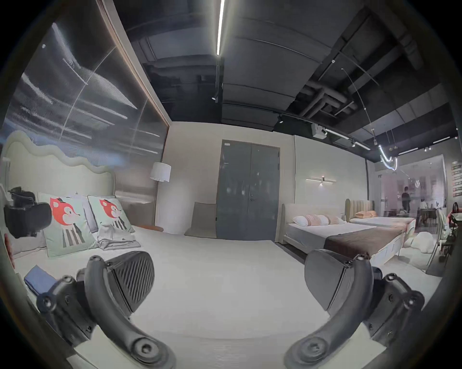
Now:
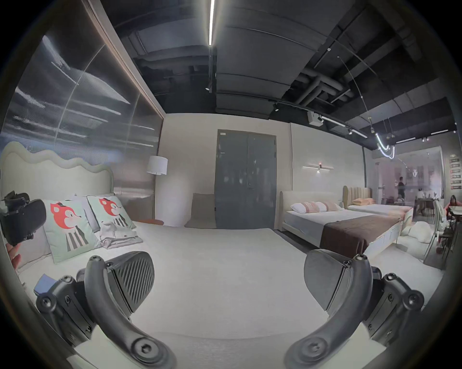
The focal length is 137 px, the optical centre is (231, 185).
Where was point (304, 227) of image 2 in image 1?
[305, 240]
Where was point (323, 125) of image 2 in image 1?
[327, 137]
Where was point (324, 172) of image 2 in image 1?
[327, 185]
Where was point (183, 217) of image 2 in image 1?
[183, 225]
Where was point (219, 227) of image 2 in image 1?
[219, 237]
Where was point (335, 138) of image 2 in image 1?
[338, 151]
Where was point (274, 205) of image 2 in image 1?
[275, 217]
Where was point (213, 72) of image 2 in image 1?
[219, 82]
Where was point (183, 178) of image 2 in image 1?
[185, 186]
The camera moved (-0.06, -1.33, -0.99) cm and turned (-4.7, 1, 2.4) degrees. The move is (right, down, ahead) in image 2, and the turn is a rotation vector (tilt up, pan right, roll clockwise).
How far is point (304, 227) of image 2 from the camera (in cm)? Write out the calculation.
Match in image 1: (305, 240)
Lens distortion: too large to triangulate
Estimated depth ≈ 209.4 cm
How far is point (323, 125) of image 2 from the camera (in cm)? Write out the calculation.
Match in image 1: (327, 137)
Lens distortion: too large to triangulate
Estimated depth ≈ 339.9 cm
